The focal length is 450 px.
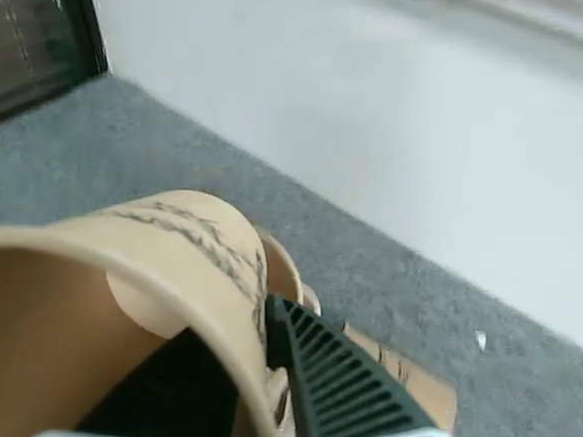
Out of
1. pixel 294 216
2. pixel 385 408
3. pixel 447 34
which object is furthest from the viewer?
pixel 294 216

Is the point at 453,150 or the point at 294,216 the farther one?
the point at 294,216

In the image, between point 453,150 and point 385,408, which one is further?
point 453,150

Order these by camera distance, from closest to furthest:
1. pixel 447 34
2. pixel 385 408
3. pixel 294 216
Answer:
pixel 385 408
pixel 447 34
pixel 294 216

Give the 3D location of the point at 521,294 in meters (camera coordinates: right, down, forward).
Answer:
(0.216, 0.072, 0.427)

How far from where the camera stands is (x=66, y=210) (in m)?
0.532

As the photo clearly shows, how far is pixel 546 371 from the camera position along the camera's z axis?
0.408 metres

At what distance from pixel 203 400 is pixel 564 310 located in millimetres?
414

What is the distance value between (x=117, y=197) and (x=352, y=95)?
1.023 feet

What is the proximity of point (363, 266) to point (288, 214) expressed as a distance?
0.113m

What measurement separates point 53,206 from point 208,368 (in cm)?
51.2

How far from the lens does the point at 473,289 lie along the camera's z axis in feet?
1.524

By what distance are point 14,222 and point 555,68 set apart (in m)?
0.543

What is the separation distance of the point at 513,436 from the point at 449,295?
0.139m

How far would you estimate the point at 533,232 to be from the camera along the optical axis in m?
0.383

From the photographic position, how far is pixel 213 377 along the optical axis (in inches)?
3.84

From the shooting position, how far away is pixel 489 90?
13.83 inches

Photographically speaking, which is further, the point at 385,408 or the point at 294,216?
the point at 294,216

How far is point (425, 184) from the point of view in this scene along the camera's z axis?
43.0cm

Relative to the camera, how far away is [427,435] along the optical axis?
0.076 m

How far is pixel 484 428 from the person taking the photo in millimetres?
364

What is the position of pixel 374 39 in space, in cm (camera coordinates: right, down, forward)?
(7.2, -15.6, 39.6)

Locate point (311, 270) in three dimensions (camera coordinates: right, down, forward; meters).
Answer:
(0.021, 0.055, 0.479)
